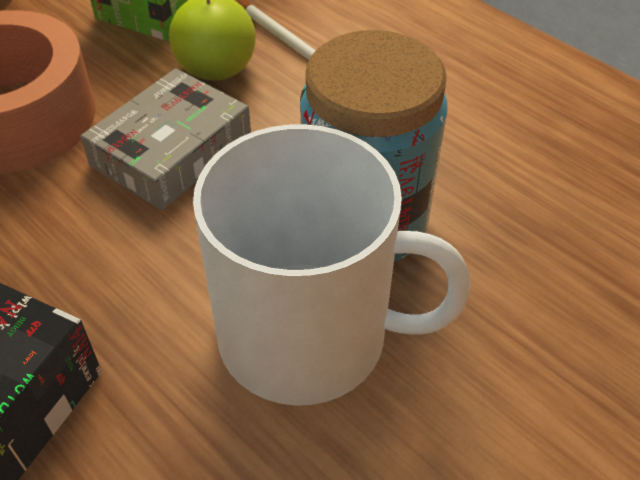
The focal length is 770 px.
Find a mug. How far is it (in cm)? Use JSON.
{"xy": [307, 225], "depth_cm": 41.4}
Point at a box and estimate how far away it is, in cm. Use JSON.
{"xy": [165, 137], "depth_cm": 47.5}
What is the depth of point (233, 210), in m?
0.382
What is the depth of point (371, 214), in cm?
37.9
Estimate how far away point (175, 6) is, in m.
0.576
